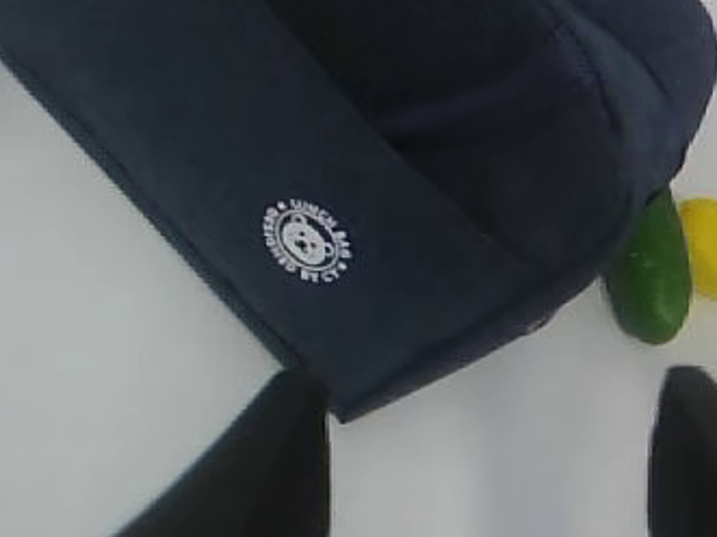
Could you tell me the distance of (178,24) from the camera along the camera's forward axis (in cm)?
35.1

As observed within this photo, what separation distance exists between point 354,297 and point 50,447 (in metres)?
0.109

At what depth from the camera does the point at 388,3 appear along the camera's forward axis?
1.033 feet

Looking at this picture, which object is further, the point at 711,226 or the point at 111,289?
the point at 711,226

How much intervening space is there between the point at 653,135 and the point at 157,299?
0.645 ft

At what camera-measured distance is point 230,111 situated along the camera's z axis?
0.358 meters

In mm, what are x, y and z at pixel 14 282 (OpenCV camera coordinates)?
(-117, 4, 384)

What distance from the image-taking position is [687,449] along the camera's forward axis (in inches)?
3.98

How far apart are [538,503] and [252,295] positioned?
0.532ft

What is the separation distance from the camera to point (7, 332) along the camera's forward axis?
377 mm

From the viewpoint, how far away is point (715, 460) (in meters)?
0.095

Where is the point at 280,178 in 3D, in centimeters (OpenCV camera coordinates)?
(-2.6, -3.0, 36.2)

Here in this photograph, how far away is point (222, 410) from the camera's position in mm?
407

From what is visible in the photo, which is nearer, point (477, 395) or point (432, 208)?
point (432, 208)

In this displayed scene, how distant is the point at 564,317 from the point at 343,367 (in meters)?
0.160

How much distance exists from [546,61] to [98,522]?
0.687 ft

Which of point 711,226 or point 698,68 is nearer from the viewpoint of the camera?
point 698,68

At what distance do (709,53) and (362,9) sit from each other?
129 millimetres

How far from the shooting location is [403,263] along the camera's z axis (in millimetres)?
358

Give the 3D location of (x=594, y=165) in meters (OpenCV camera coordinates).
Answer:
(0.068, -0.030, 0.303)

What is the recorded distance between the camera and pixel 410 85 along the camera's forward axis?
1.058ft
